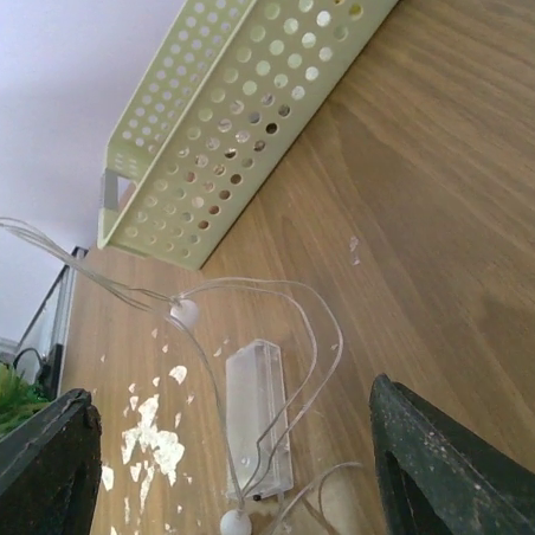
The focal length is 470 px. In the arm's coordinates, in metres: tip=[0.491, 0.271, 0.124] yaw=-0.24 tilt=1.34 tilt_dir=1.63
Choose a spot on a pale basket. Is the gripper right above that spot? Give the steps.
Pale basket: pixel (260, 43)
Where the gripper would land: (501, 497)
Error right in the picture: about -0.015 m
Error up in the picture: about 0.250 m
Picture right, in the arm's axes = (cos(yaw), sin(yaw)) = (cos(-0.24), sin(-0.24)) = (0.971, -0.238)
Picture up, in the arm's axes = (-sin(yaw), cos(yaw)) = (0.238, 0.971)
Move = error right * picture right + error up * picture up = -0.015 * (0.971, -0.238) + 0.250 * (0.238, 0.971) = (0.045, 0.246) m
Goal = tip + move = (0.491, 0.271) + (0.045, 0.246) = (0.536, 0.517) m
Distance to move = sqrt(0.045^2 + 0.246^2) = 0.250 m
Lined up (within 0.02 m)? 0.250 >= 0.02, so no
